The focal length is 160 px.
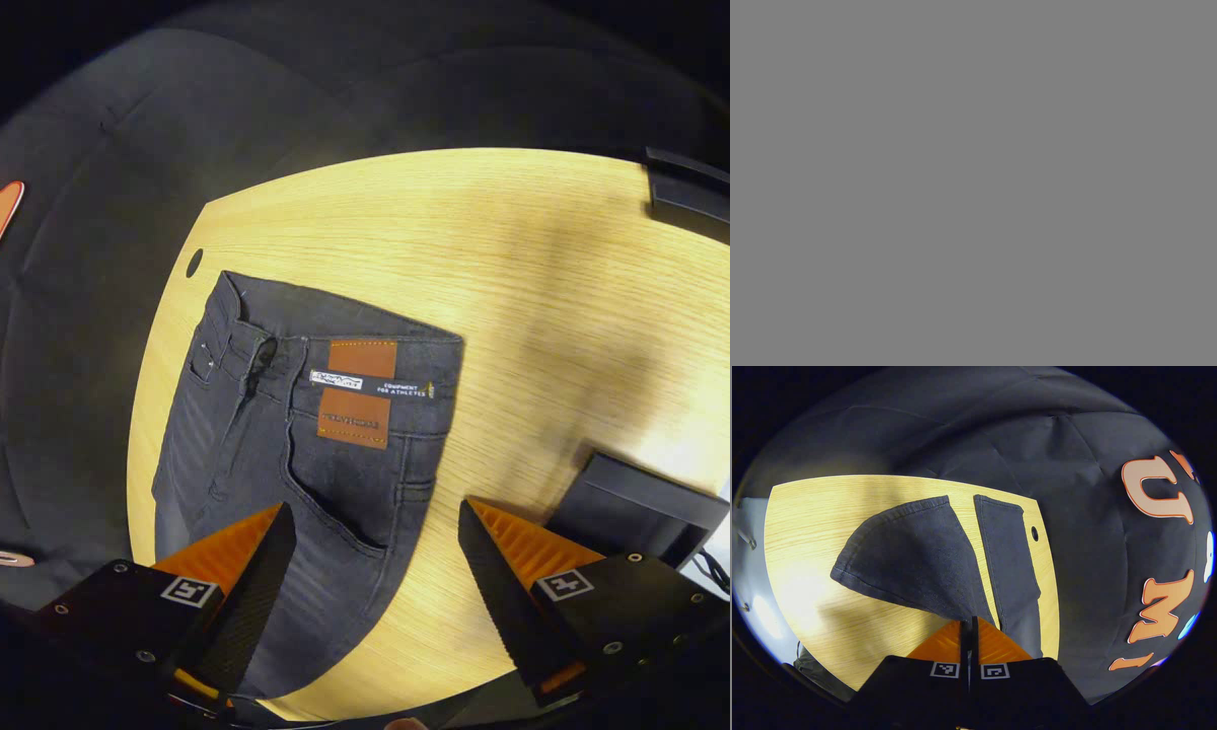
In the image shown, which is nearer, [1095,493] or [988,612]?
[988,612]

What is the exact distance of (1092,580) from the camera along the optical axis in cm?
54.6

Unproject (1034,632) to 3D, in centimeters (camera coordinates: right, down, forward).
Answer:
(18.2, 28.7, 40.5)

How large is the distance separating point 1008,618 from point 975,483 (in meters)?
0.699

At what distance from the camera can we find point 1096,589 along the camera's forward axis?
0.525 m

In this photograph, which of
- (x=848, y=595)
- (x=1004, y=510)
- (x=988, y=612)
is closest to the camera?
(x=848, y=595)

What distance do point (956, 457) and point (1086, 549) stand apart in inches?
28.82

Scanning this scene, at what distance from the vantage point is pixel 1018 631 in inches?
13.29

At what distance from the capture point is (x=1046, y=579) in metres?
0.576

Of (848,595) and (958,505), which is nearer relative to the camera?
(848,595)

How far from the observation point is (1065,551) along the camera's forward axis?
634 mm

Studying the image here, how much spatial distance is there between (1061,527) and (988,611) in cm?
55.5

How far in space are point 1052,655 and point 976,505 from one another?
2.781 ft

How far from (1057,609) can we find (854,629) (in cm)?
80.4

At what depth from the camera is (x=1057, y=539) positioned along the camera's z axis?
25.85 inches

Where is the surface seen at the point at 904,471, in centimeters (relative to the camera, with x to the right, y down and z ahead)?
(-35.6, -44.8, 68.5)

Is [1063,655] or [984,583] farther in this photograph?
[1063,655]

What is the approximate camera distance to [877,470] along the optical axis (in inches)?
22.44

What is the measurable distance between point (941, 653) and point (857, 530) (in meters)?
0.160

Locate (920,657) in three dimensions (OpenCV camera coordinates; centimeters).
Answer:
(-3.1, 7.3, 7.0)

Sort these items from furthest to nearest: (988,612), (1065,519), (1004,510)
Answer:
(1065,519), (1004,510), (988,612)

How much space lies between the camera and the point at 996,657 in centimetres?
7.5

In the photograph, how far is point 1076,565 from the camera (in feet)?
1.978
